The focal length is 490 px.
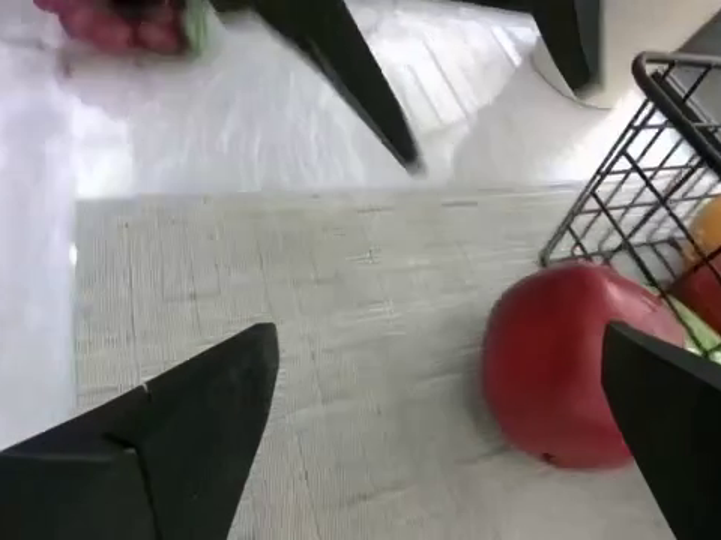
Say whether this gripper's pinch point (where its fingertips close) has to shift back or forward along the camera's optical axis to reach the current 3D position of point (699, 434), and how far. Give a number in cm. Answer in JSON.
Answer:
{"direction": "back", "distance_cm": 3.5}

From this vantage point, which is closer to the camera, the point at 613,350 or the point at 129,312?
the point at 613,350

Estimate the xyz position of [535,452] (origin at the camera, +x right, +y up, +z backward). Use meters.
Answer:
(0.065, -0.067, -0.177)

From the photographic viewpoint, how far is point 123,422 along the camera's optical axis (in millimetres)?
67

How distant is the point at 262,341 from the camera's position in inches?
3.87

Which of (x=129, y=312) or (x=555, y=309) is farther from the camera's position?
(x=129, y=312)

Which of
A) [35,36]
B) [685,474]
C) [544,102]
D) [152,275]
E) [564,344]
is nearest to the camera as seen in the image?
[685,474]

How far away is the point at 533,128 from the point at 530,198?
0.263 feet

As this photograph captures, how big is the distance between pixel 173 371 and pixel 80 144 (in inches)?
8.01

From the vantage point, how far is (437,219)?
276mm

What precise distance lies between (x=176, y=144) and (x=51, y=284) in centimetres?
9.4

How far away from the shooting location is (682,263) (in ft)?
1.02

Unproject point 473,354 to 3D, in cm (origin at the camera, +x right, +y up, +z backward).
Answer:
(5.4, -4.0, -23.0)

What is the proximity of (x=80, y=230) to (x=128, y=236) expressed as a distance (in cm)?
1.9

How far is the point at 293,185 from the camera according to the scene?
0.863 ft

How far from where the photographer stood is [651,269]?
0.982 feet

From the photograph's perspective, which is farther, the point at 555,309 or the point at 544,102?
the point at 544,102

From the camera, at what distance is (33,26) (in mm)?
282

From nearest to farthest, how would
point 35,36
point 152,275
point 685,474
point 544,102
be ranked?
point 685,474 → point 152,275 → point 35,36 → point 544,102

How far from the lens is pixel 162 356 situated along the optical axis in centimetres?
19.5

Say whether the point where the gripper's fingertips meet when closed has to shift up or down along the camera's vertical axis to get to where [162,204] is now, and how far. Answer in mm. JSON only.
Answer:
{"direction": "up", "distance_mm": 48}

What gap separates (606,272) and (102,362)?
7.46 inches

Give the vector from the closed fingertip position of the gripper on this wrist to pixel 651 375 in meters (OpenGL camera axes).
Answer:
(0.032, -0.001, 0.024)

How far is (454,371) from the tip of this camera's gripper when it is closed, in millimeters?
120

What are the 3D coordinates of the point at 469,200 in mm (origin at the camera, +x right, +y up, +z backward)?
(66, 42, -292)

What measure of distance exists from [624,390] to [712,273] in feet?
0.53

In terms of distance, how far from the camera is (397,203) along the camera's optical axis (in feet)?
0.90
